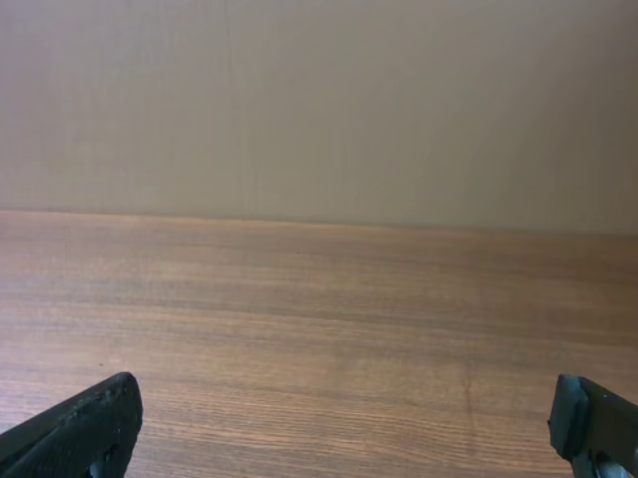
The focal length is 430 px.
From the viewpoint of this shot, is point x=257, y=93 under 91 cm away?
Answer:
Yes
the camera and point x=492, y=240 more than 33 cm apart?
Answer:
Yes
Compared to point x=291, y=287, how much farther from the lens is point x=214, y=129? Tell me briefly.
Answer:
I'd say 12.9 cm.
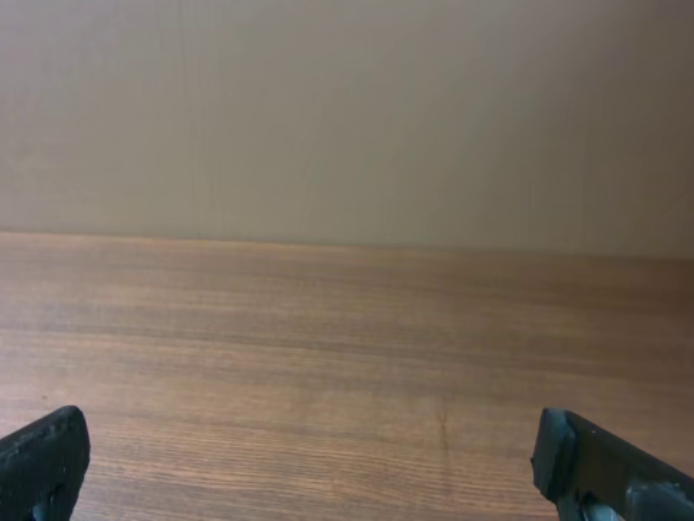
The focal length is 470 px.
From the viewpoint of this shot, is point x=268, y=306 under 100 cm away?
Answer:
Yes
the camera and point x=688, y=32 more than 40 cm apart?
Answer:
Yes
